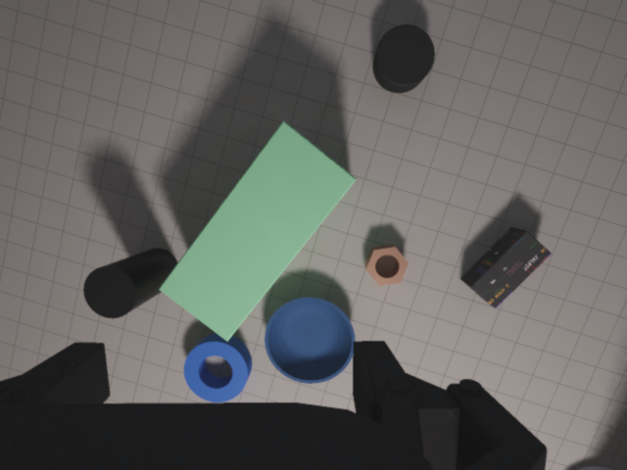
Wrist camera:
Work out whether point (x=73, y=156) or point (x=221, y=312) is the more distant one. Reply in plain English.

Point (x=73, y=156) is the farther one.

How far into the scene is the nut at (x=391, y=275), counting from the camera? Reply in plain English.

The nut at (x=391, y=275) sits about 31.8cm away.

What is the true 3D distance from the box at (x=506, y=265) to the block at (x=257, y=231)? Reply in plain English.

Estimated: 20.5cm.

the camera and the block at (x=257, y=231) less than 10cm apart? Reply YES or NO.

NO

